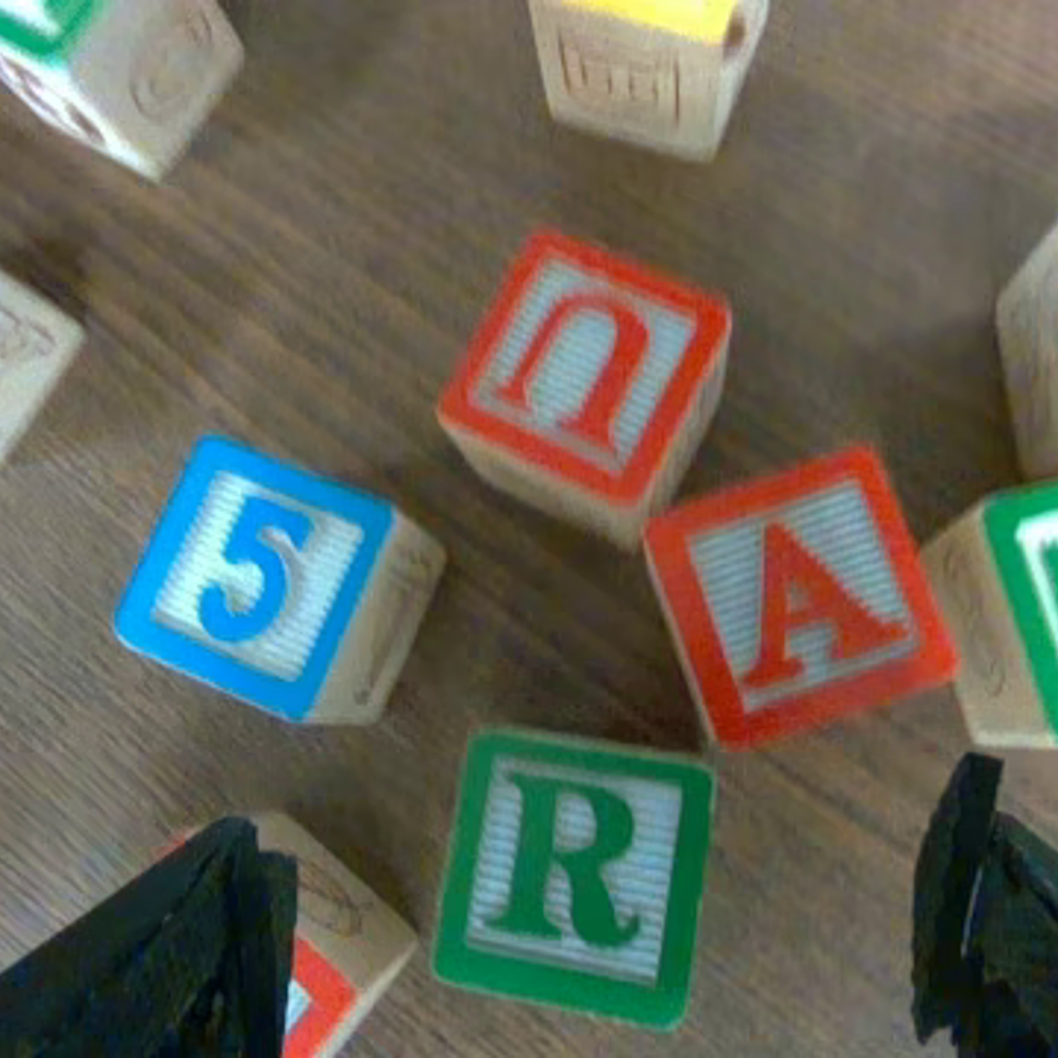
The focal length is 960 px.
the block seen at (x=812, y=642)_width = 3.1 cm.
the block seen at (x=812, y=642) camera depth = 11.3 cm.
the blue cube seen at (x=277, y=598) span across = 3.9 cm.
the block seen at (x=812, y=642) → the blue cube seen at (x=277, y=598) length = 6.7 cm.
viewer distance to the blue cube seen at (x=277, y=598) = 12.2 cm.
